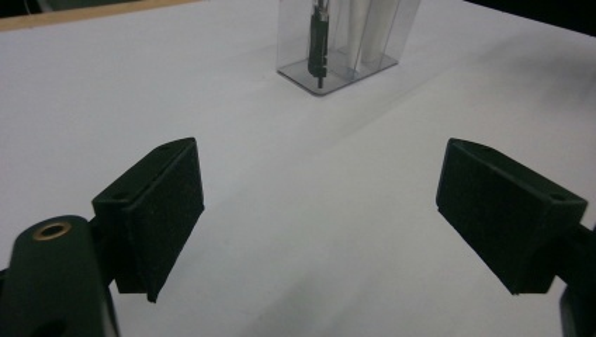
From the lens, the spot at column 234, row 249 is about 0.152 m away.
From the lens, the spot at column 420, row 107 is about 0.265 m away.
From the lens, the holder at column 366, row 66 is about 0.284 m away.
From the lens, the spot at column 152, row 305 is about 0.129 m away.
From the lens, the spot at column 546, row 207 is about 0.066 m away.
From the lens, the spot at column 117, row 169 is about 0.182 m away.
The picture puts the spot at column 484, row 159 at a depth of 0.083 m.
